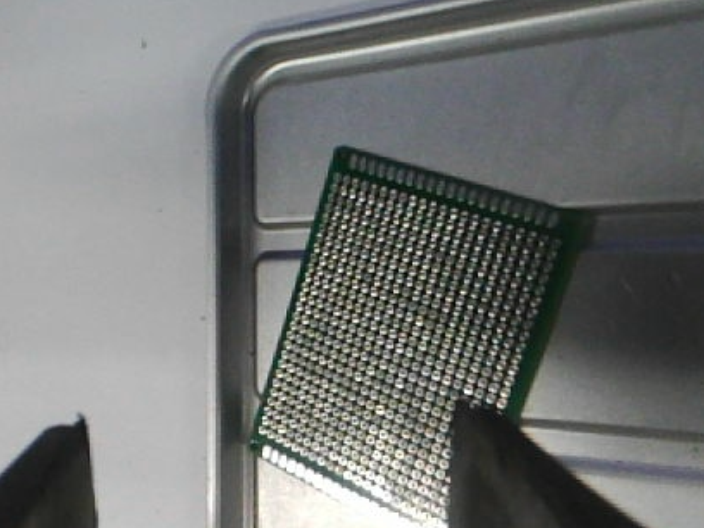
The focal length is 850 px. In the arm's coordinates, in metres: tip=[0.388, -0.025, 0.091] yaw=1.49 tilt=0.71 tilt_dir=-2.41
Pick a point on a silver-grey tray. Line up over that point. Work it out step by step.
Silver-grey tray: pixel (635, 90)
Going straight down, the gripper lands at: (476, 422)
Offset right in the picture: about 0.037 m
Offset up in the picture: about 0.067 m
Picture right, in the arm's axes = (cos(yaw), sin(yaw)) = (cos(1.49), sin(1.49)) = (0.081, 0.997)
Picture up, in the arm's axes = (-sin(yaw), cos(yaw)) = (-0.997, 0.081)
Move = offset right * picture right + offset up * picture up = 0.037 * (0.081, 0.997) + 0.067 * (-0.997, 0.081) = (-0.064, 0.042) m
Target = tip + move = (0.388, -0.025) + (-0.064, 0.042) = (0.324, 0.017) m
Length of the move = sqrt((-0.064)^2 + 0.042^2) = 0.077 m
Lined up to begin with (within 0.02 m)? 0.077 >= 0.02, so no
